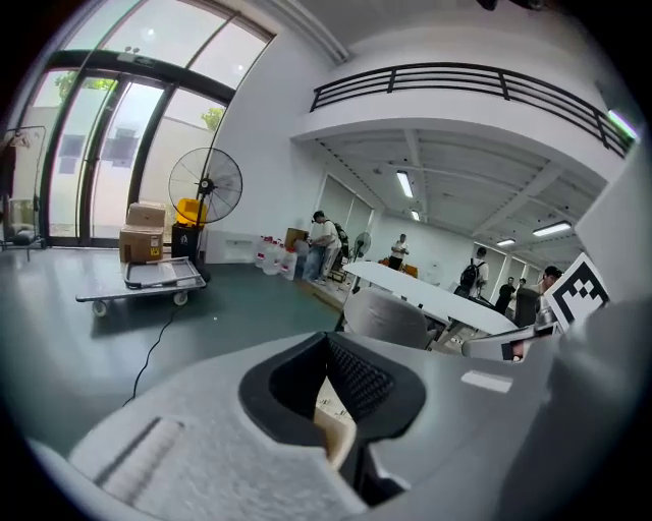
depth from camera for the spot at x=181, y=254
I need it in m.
Around 1.566 m
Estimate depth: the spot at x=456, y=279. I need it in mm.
Around 5041 mm
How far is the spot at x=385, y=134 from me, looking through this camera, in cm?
Around 199.2 cm
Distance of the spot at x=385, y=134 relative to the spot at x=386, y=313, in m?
Around 2.741 m
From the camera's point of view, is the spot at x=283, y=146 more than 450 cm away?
No
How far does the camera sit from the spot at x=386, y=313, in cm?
Around 52.4 cm
